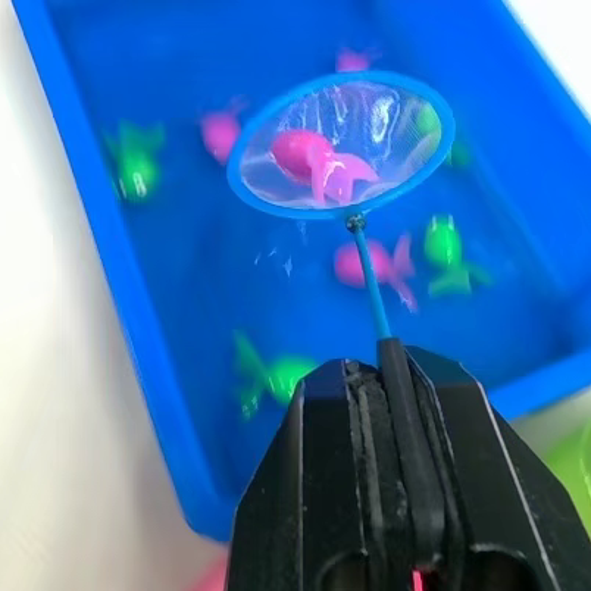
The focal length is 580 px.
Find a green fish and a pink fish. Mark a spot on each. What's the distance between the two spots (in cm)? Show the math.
Green fish: pixel (444, 243), depth: about 24.8 cm
Pink fish: pixel (307, 158), depth: about 19.7 cm
Gap across the image: about 6.0 cm
Depth gap = 24.8 - 19.7 = 5.1 cm
Total distance = sqrt(gap across the image^2 + depth gap^2) = sqrt(6.0^2 + 5.1^2) = 7.9 cm
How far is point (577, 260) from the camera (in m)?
0.238
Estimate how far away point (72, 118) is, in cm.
22.4
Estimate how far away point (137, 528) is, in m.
0.198
